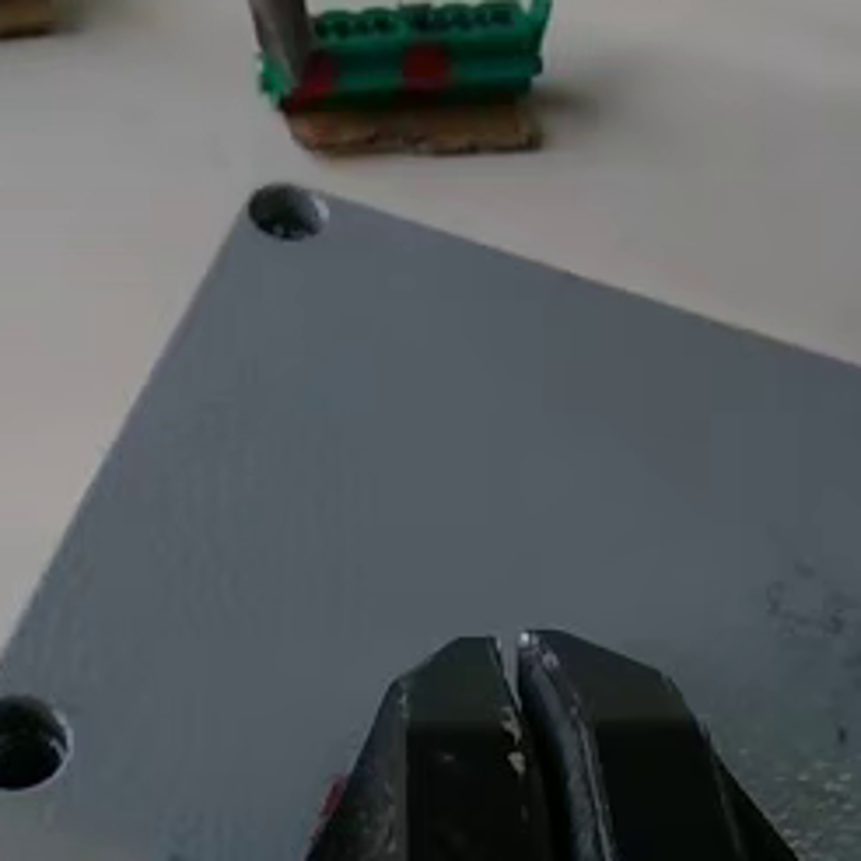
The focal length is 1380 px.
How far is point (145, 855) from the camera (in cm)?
9.3
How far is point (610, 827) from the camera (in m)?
0.07
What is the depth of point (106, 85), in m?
0.20
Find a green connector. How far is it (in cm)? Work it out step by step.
Location: (432, 54)
Opposite edges: (401, 10), (412, 100)
Size in the image = √((412 - 401)² + (100 - 10)²) = 91 px
Actual size ≈ 1.3 cm
Distance = focal length · actual size / size in the image = 1380 · 1.3 / 91 = 19.7 cm
